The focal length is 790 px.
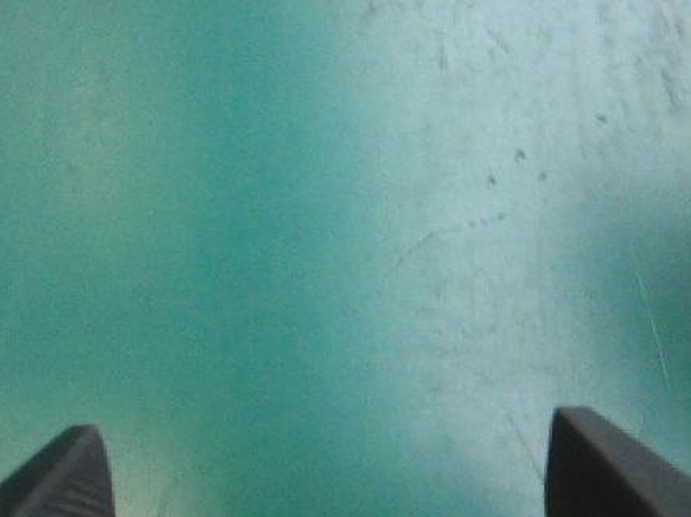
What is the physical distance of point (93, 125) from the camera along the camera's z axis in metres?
0.298

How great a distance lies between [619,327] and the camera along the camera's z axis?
0.253 metres

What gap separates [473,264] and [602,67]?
0.086m

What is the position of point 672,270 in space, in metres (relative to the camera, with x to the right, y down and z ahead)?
(0.104, 0.004, 0.257)

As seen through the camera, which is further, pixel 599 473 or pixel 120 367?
pixel 120 367

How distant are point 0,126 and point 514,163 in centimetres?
19.4

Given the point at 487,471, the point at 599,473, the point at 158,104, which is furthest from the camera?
the point at 158,104

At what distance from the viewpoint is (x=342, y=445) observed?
0.251 metres

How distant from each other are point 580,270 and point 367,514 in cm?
10.4

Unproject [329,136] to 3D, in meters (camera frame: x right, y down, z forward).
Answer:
(-0.006, -0.044, 0.286)

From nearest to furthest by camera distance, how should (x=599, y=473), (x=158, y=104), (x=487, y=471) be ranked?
(x=599, y=473), (x=487, y=471), (x=158, y=104)

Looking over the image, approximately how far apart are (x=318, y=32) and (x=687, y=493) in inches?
9.57

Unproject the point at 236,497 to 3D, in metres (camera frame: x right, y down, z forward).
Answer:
(-0.035, 0.076, 0.249)

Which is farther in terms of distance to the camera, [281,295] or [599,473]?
[281,295]

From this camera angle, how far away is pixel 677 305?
25.4 cm

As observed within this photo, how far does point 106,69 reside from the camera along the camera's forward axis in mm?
305

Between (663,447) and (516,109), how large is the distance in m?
0.122

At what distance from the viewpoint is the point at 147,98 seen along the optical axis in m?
0.299

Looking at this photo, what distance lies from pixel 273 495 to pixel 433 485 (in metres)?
0.050

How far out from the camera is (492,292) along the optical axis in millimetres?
261

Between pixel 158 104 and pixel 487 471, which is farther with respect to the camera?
pixel 158 104

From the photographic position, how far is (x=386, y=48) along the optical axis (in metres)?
0.295

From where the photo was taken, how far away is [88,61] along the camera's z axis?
30.7cm
